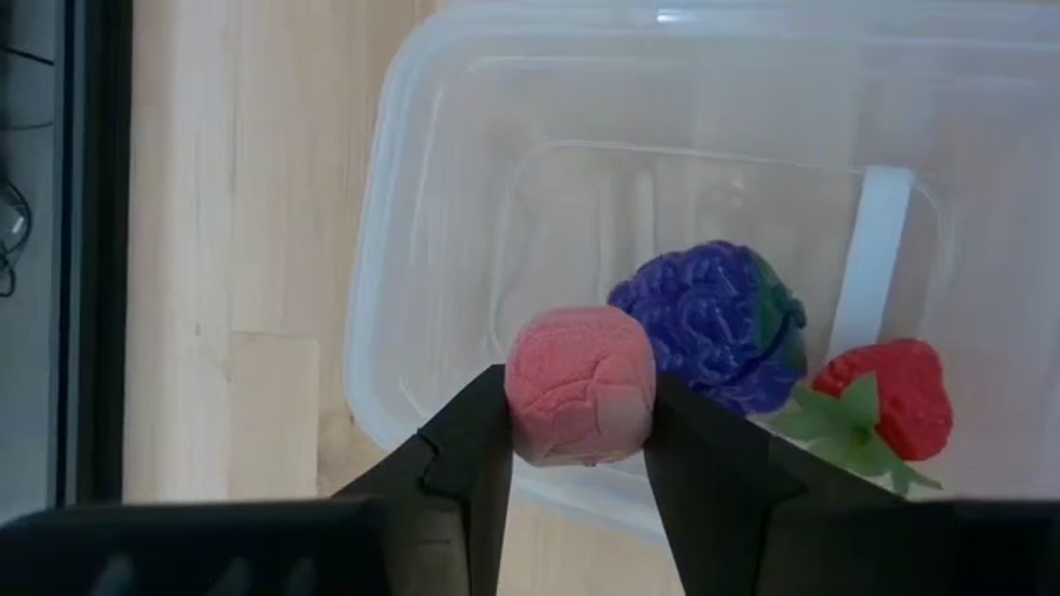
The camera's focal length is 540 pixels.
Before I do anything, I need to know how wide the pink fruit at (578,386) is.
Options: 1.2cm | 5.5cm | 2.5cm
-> 2.5cm
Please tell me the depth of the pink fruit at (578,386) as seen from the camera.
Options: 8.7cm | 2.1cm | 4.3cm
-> 8.7cm
